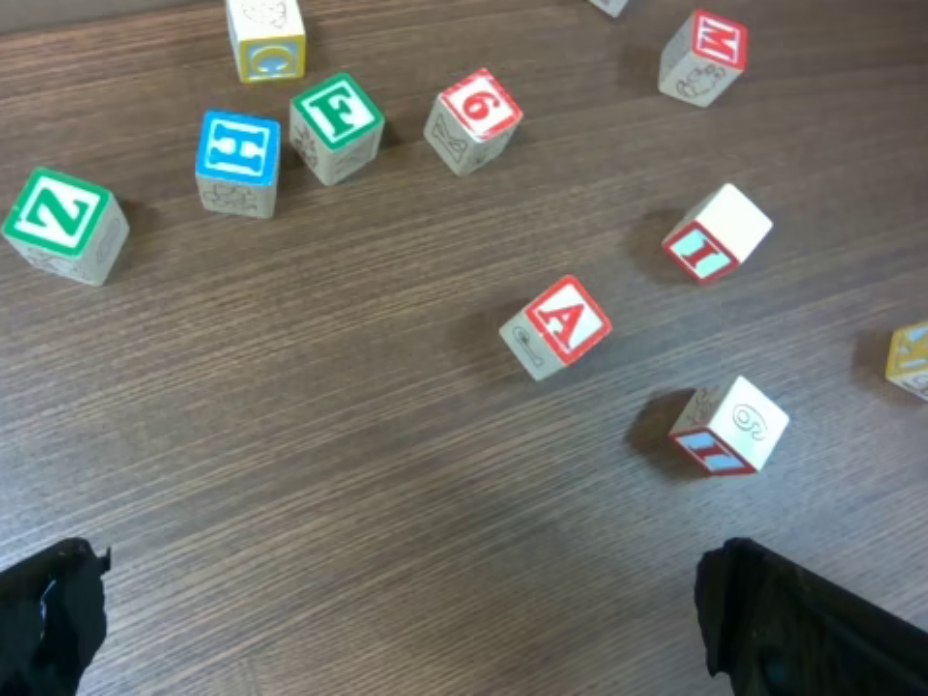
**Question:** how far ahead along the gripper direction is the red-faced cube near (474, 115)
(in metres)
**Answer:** 0.22 metres.

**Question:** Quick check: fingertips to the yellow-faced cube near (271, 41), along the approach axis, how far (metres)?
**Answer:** That'd be 0.23 metres.

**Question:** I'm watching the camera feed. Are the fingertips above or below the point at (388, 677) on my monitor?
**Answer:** The fingertips appear above the point at (388, 677) in the picture.

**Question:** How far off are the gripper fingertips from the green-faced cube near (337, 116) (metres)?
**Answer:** The fingertips are 0.21 metres from the green-faced cube near (337, 116).

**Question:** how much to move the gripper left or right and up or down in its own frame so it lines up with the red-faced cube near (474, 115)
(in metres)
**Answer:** The in-plane displacement from the gripper axis to the red-faced cube near (474, 115) amounts to 0.03 metres to the right and 0.04 metres up.

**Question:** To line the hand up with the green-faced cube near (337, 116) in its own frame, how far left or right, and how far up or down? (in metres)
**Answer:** The sideways and vertical offset from the gripper's axis to the green-faced cube near (337, 116) is 0.03 metres to the left and 0.04 metres up.

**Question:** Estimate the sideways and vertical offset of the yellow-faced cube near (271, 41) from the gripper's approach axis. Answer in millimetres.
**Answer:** The sideways and vertical offset from the gripper's axis to the yellow-faced cube near (271, 41) is 61 millimetres to the left and 73 millimetres up.

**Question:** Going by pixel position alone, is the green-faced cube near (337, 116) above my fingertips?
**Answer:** Yes.

